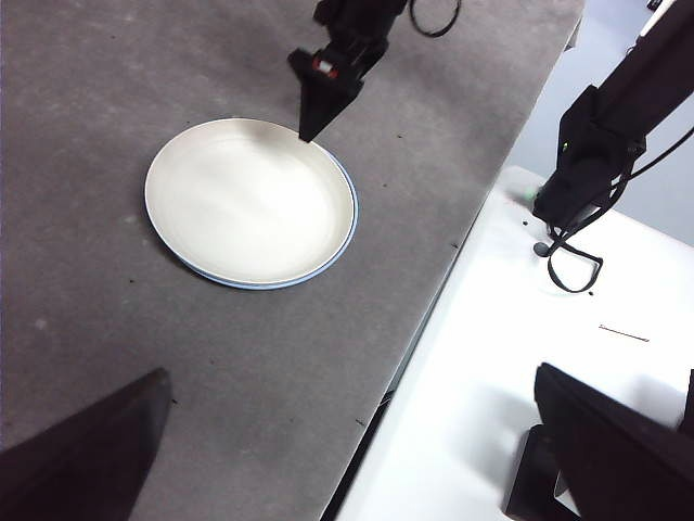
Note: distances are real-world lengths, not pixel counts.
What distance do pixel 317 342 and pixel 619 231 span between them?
38.8cm

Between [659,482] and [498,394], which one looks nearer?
[659,482]

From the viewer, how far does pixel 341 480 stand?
40.7 centimetres

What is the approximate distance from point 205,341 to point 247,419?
0.263 ft

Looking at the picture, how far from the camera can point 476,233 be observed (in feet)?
1.824

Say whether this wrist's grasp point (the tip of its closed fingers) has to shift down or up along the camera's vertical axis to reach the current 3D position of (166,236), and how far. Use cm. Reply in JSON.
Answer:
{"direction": "up", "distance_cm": 5.3}

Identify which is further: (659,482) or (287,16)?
(287,16)

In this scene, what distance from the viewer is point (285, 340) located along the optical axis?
18.04 inches

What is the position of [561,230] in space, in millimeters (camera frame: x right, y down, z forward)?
(233, -35, 560)

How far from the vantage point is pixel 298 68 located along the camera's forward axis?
474mm

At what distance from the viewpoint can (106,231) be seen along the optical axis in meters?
0.481

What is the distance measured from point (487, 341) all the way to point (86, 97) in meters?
0.515

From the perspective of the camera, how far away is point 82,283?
17.74 inches

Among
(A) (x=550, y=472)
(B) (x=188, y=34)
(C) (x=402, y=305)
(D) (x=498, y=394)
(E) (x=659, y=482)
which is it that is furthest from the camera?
(B) (x=188, y=34)

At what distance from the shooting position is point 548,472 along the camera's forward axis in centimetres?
42.0

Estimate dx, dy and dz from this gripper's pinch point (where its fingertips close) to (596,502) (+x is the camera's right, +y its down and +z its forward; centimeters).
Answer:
(4.6, 1.7, -2.8)

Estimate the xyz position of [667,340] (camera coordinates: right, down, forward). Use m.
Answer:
(0.331, 0.084, 0.525)

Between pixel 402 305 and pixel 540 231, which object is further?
pixel 540 231

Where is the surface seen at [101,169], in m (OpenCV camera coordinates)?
(-0.264, -0.095, 0.515)

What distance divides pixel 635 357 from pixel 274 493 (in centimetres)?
38.0

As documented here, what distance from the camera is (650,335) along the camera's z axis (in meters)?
0.525

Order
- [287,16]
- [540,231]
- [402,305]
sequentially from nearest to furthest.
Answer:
[402,305] < [540,231] < [287,16]

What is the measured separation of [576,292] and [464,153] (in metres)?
0.215

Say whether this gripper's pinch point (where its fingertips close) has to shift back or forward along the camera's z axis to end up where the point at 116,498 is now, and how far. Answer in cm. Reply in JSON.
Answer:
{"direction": "back", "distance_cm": 2.4}

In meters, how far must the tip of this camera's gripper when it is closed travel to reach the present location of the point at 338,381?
0.335

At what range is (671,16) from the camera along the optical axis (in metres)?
0.377

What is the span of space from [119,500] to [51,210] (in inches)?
18.36
